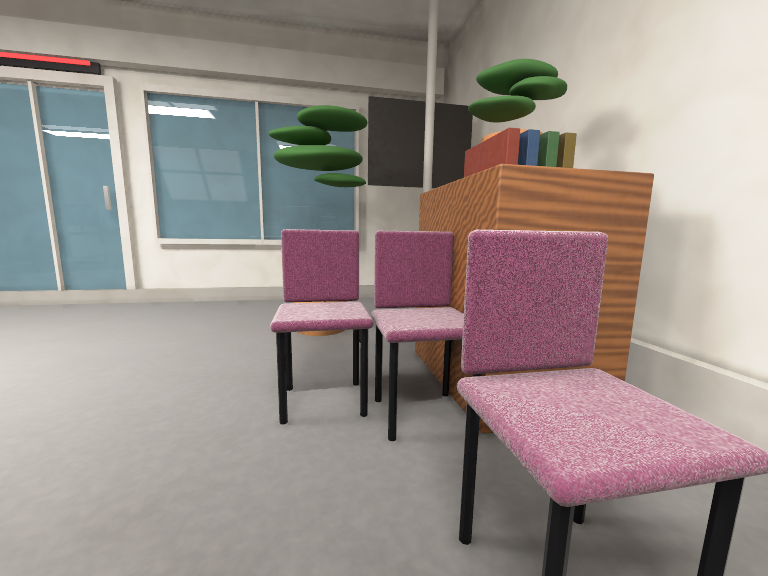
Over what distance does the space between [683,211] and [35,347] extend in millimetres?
4025

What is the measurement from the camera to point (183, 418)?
1490 millimetres

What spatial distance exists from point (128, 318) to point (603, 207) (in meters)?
3.833

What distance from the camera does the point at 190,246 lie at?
3.968m

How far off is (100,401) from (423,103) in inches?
131.07

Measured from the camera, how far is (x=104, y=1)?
343.4 cm

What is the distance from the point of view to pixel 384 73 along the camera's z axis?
3.937 meters

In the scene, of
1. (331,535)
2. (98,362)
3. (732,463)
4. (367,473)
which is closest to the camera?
(732,463)

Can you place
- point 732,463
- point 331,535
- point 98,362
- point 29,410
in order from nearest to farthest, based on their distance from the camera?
point 732,463 → point 331,535 → point 29,410 → point 98,362

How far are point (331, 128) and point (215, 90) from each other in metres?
2.020

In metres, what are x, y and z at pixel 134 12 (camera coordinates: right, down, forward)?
(-2.640, -2.915, 3.497)

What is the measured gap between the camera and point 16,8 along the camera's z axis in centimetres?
330.8

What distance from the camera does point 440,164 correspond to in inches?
130.73

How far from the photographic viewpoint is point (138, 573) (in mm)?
815

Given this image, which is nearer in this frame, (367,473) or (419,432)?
(367,473)

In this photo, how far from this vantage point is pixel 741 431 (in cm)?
127.3

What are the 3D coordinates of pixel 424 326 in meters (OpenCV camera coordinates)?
(0.163, 0.155, 1.330)

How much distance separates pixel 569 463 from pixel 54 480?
1.565 meters

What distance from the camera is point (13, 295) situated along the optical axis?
3.580m

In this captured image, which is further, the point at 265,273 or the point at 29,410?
the point at 265,273

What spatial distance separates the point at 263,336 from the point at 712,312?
8.898 feet

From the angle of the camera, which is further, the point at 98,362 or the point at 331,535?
the point at 98,362

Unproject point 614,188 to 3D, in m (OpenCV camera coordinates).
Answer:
(0.929, -0.401, 1.333)
